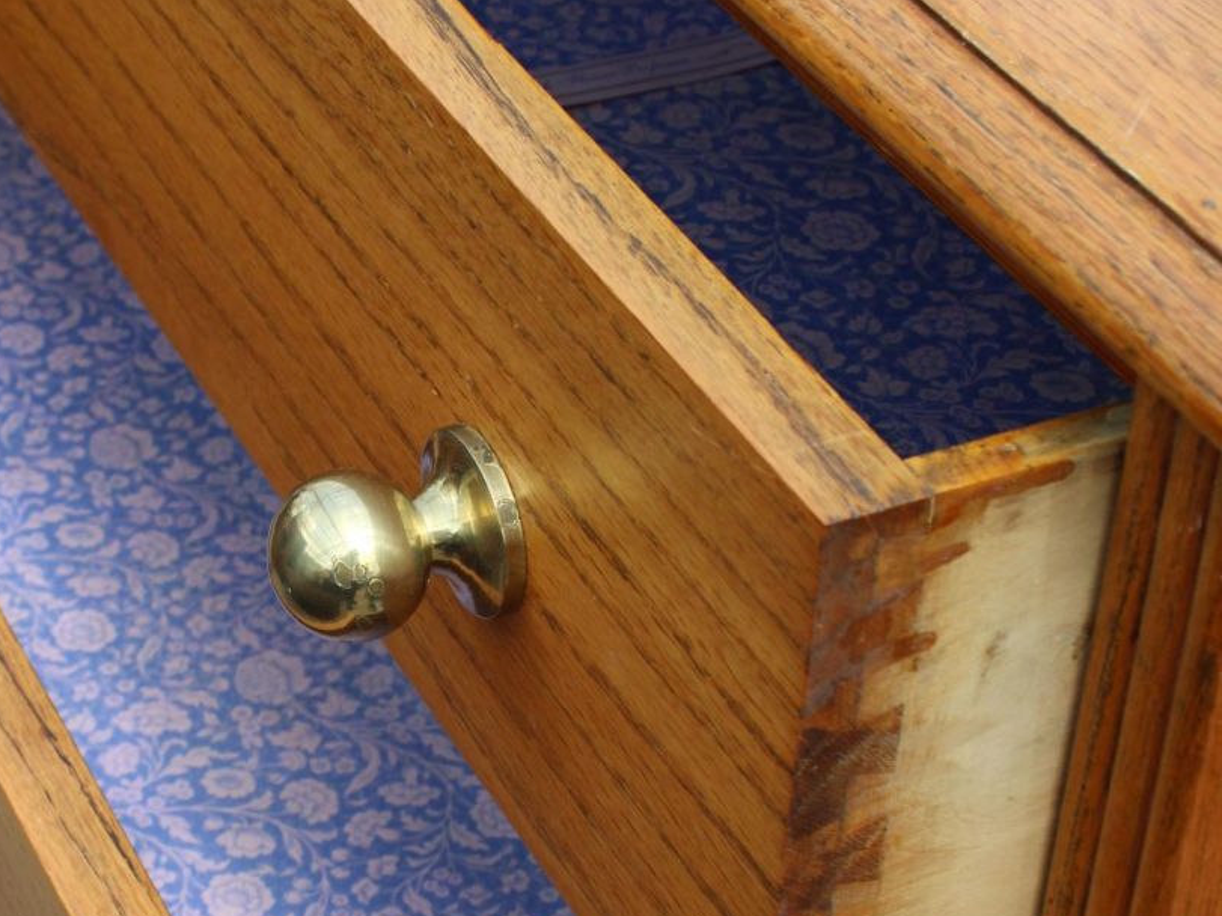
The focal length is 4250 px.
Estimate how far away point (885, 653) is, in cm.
82.0
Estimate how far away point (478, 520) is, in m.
0.93
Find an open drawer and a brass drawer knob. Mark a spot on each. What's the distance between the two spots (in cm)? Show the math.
Open drawer: pixel (243, 885), depth ≈ 114.6 cm
Brass drawer knob: pixel (401, 541), depth ≈ 91.4 cm
Gap across the image ≈ 9.1 cm
Depth gap = 114.6 - 91.4 = 23.2 cm
Straight-line distance = sqrt(gap across the image^2 + depth gap^2) = sqrt(9.1^2 + 23.2^2) = 24.9 cm
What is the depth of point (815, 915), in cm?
85.1
